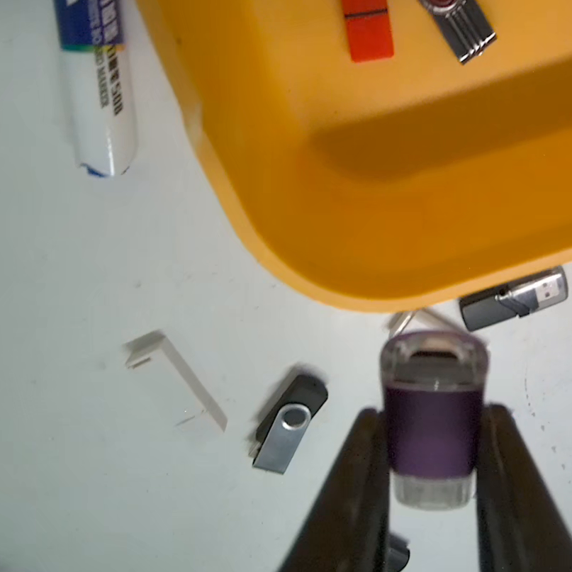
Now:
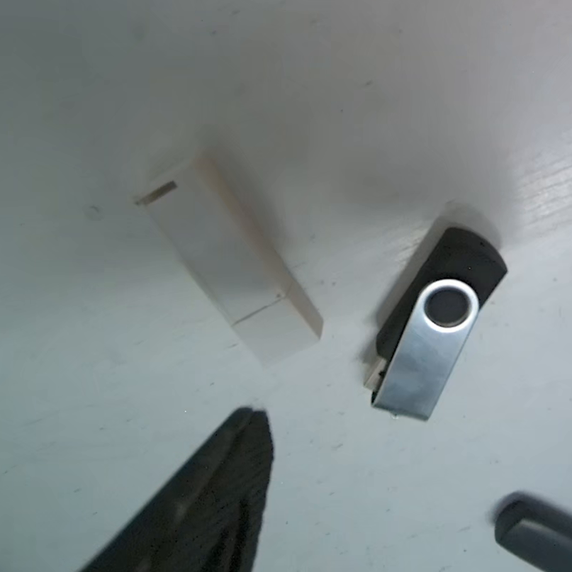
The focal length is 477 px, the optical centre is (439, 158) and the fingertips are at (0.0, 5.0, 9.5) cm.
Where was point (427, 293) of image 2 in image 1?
[283, 410]
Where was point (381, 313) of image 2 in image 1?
[260, 416]
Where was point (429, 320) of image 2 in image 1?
[284, 423]
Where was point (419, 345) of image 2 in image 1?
[278, 436]
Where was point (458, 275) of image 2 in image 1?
[299, 401]
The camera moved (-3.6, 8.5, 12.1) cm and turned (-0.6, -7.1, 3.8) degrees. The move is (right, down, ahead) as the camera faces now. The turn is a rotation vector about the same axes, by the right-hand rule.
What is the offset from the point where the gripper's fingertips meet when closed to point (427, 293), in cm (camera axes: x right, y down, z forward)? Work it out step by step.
Match in image 1: (283, 410)
Lens distortion: small, but non-square pixels can throw off triangulation
Depth ≈ 12.1 cm
Right of the camera ≈ -0.3 cm
Down from the camera ≈ 3.2 cm
Offset = (right, down, depth) - fingertips = (-0.3, 3.2, 12.1) - (0.0, 5.0, 9.5) = (-0.3, -1.8, 2.6) cm
Is that point where the fingertips would close? no
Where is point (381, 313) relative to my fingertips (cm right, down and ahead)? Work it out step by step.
Match in image 1: (260, 416)
Lens distortion: small, but non-square pixels can throw off triangulation
Depth ≈ 13.4 cm
Right of the camera ≈ -1.6 cm
Down from the camera ≈ 4.1 cm
Offset = (right, down, depth) - fingertips = (-1.6, 4.1, 13.4) - (0.0, 5.0, 9.5) = (-1.6, -0.9, 3.9) cm
Is that point where the fingertips would close? no
